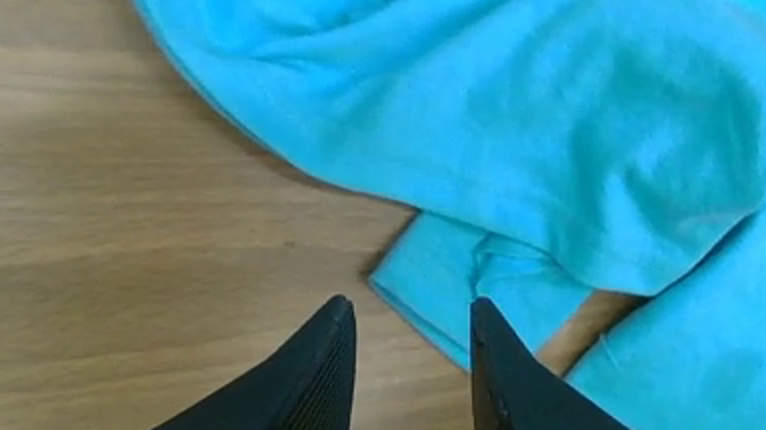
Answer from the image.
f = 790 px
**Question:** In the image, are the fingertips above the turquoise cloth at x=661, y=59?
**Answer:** no

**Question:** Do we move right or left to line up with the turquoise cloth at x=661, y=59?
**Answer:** right

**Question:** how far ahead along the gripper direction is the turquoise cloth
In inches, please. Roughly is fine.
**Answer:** 4 in

